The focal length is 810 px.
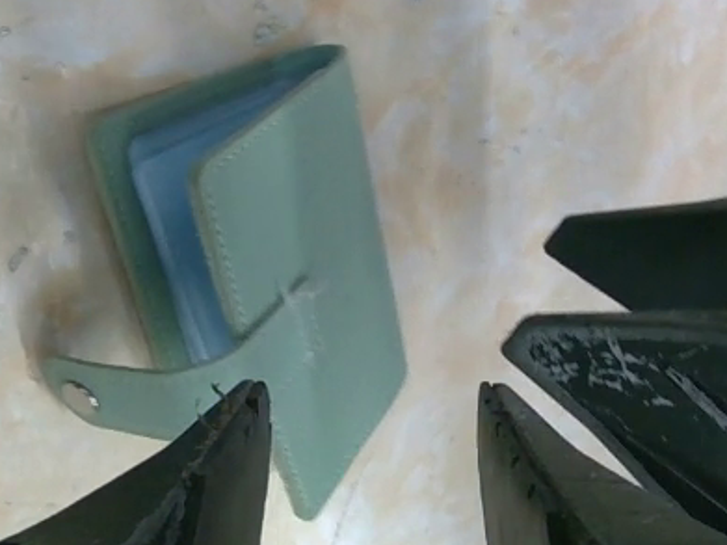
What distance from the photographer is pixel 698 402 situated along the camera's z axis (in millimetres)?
171

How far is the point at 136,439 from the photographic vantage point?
0.217 metres

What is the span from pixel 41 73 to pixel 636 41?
10.16 inches

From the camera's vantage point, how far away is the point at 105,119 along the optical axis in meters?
0.192

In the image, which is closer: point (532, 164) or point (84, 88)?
point (84, 88)

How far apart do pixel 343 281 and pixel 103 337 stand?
64 millimetres

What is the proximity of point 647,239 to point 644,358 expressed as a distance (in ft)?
0.228

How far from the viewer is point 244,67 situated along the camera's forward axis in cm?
21.5

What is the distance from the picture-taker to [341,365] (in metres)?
0.226

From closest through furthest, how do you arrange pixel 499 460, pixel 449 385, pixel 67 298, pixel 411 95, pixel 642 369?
pixel 499 460 → pixel 642 369 → pixel 67 298 → pixel 411 95 → pixel 449 385

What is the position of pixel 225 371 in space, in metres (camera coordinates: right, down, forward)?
(-0.031, 0.022, 0.178)

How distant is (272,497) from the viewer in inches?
10.14

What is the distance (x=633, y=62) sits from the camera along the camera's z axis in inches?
13.73

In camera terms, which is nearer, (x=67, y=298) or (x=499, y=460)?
(x=499, y=460)

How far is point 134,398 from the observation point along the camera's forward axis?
185mm

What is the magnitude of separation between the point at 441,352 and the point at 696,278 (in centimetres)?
10.1

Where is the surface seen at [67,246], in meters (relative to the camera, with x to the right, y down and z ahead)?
(-0.070, -0.006, 0.192)

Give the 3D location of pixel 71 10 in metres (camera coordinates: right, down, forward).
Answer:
(-0.065, -0.058, 0.181)

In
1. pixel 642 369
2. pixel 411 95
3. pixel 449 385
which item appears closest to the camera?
pixel 642 369

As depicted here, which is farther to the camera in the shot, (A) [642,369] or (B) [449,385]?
(B) [449,385]

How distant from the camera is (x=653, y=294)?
0.239 m

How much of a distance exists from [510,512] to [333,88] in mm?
129

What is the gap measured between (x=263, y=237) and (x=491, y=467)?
82 mm
